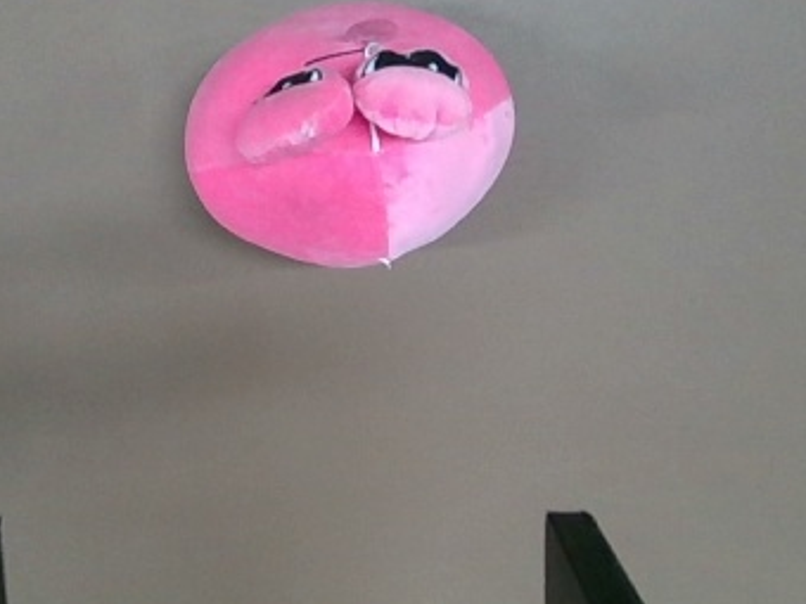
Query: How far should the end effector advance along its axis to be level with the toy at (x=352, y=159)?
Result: 0.291 m
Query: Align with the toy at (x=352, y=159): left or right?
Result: Right
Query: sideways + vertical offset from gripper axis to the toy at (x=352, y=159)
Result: Right 0.020 m, up 0.045 m
